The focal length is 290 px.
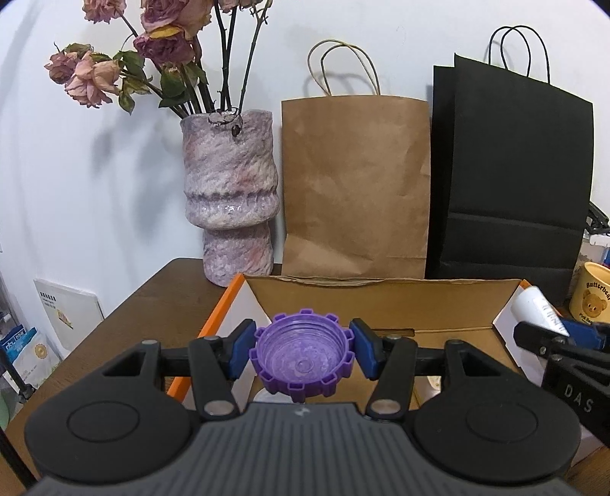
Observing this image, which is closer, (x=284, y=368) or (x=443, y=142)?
(x=284, y=368)

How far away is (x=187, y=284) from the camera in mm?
411

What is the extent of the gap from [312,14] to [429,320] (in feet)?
1.52

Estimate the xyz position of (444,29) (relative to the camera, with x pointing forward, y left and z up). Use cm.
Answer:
(29.6, -21.9, 34.9)

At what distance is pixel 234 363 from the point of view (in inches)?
4.02

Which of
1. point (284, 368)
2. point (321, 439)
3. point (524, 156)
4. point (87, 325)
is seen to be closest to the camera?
point (321, 439)

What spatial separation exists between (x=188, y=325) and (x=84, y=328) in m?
0.72

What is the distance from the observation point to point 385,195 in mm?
356

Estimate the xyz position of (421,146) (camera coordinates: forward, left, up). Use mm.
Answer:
(335, -156, 143)

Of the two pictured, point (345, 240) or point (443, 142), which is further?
point (345, 240)

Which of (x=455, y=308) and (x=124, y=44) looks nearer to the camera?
(x=455, y=308)

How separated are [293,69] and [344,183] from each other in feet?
0.66

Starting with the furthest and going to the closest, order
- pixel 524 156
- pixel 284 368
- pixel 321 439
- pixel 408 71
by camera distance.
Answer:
pixel 408 71
pixel 524 156
pixel 284 368
pixel 321 439

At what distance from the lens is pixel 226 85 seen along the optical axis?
0.913ft

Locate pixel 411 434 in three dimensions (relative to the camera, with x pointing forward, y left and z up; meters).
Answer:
(0.050, -0.024, -0.040)

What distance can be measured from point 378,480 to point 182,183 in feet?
1.72

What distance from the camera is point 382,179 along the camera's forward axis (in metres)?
0.35

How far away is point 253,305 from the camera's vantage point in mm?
287

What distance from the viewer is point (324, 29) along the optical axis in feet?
1.09

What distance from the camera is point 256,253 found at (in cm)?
39.8

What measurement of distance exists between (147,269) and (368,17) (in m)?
0.65

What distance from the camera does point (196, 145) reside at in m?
0.31

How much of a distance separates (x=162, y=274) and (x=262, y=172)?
0.25m
